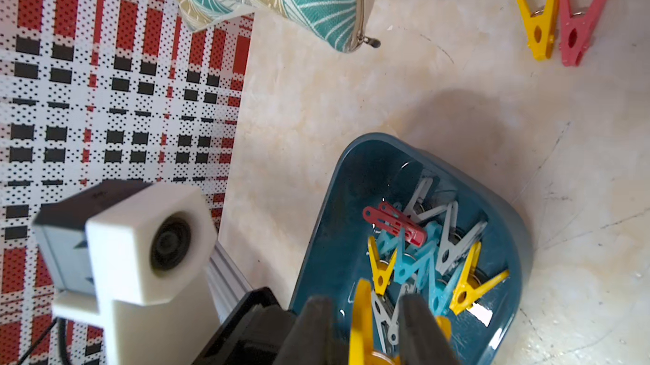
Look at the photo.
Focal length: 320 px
jaw tip to the yellow peg located at (x=381, y=270) distance - 0.201 meters
jaw tip to the yellow clothespin located at (x=538, y=24) distance - 0.212 meters
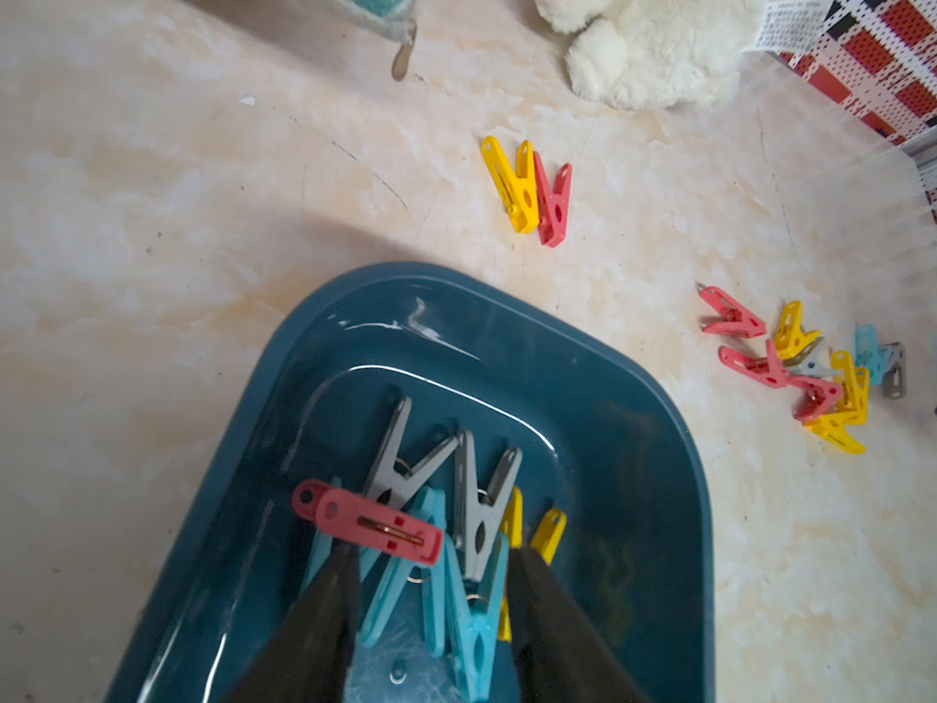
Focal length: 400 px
jaw tip to the red clothespin located at (x=352, y=518) distance - 0.038 meters
jaw tip to the light blue clothespin located at (x=423, y=506) distance - 0.062 meters
